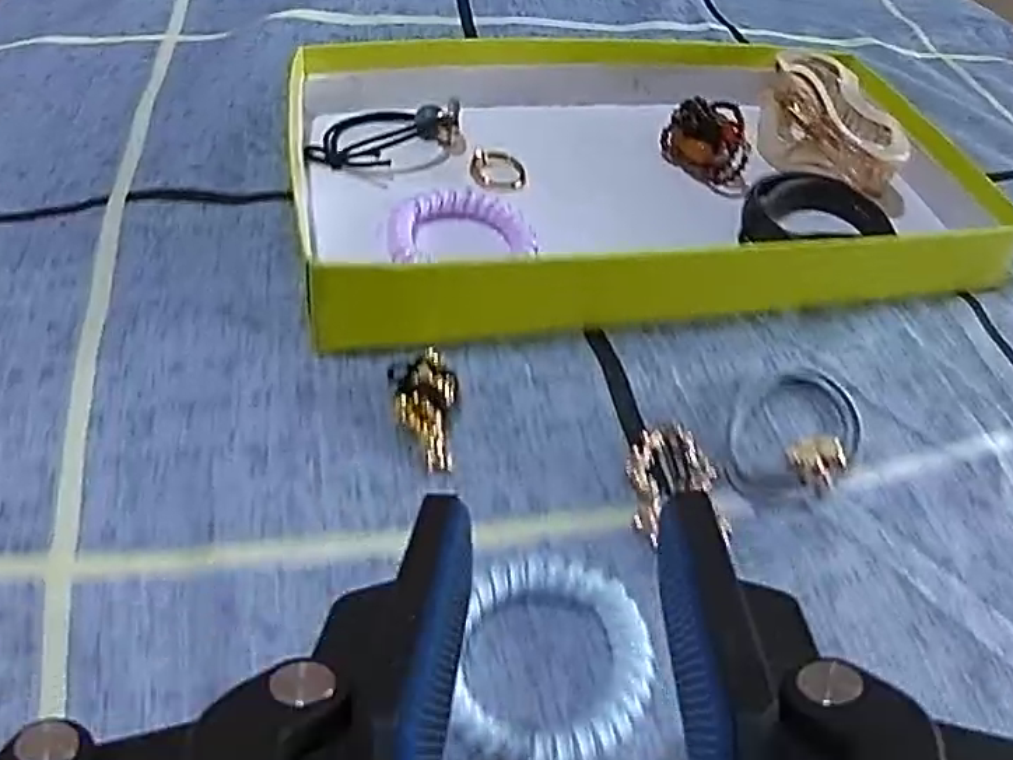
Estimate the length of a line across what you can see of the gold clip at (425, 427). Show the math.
Real size ≈ 3.2 cm
Opposite edges: (425, 354), (425, 468)
Size in the image = 468 - 354 = 114 px
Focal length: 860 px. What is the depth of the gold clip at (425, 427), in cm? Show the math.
Distance from the camera = focal length × real size / size in the image = 860 × 3.2 / 114 = 24.1 cm
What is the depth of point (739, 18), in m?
0.52
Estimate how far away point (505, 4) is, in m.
0.46
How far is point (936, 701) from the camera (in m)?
0.19
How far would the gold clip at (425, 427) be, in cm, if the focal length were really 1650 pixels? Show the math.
Distance from the camera = focal length × real size / size in the image = 1650 × 3.2 / 114 = 46.3 cm
